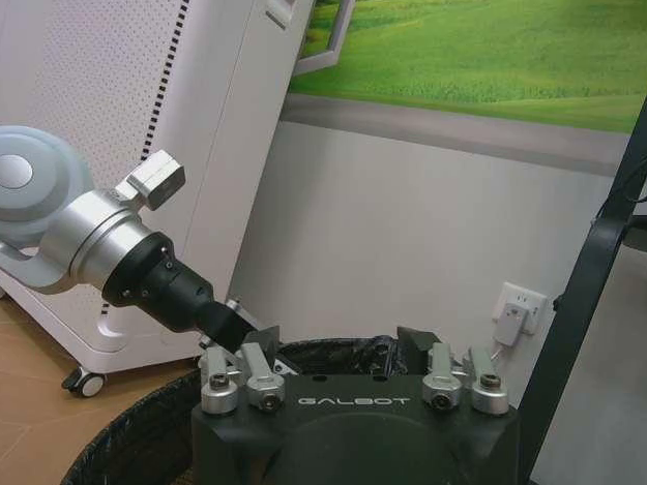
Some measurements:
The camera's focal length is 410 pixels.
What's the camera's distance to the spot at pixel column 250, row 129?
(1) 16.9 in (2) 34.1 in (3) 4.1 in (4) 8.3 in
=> (2)
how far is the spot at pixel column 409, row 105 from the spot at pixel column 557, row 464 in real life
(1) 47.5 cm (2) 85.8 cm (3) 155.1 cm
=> (2)
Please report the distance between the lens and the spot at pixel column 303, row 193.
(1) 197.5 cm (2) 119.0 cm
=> (2)
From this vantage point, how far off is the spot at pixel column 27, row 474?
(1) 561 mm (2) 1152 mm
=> (1)
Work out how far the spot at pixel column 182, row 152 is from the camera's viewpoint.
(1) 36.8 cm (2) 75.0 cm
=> (2)
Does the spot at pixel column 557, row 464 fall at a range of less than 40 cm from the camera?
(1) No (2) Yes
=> (1)
